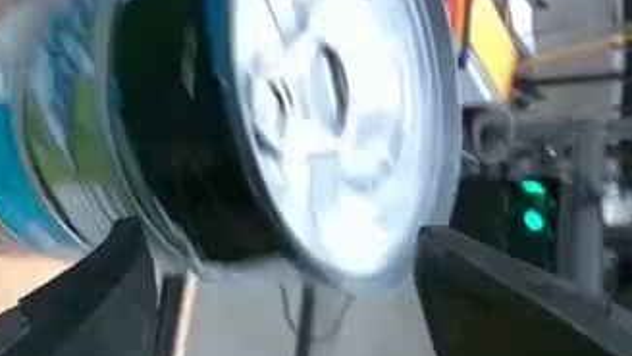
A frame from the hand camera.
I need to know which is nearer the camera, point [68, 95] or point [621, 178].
point [68, 95]
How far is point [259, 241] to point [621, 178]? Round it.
115 inches
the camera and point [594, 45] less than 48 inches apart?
no
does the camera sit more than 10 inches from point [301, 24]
no
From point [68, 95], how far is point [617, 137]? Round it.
118 inches
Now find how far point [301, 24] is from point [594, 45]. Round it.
126 inches
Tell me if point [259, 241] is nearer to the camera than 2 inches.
no
